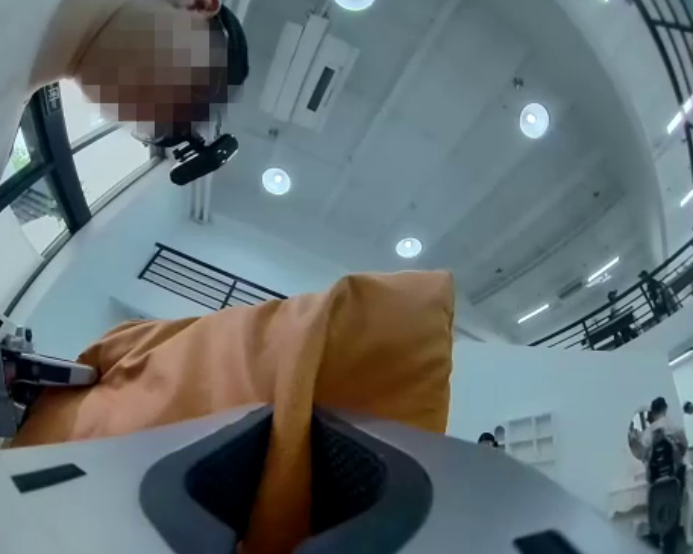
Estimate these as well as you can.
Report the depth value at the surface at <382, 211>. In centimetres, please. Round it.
525 cm
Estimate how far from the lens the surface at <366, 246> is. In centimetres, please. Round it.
601 cm
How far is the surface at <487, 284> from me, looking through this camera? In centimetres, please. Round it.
662 cm
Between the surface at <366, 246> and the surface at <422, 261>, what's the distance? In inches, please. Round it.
62 in
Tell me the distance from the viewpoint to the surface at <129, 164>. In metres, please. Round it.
2.25 m
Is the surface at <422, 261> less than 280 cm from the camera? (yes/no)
no
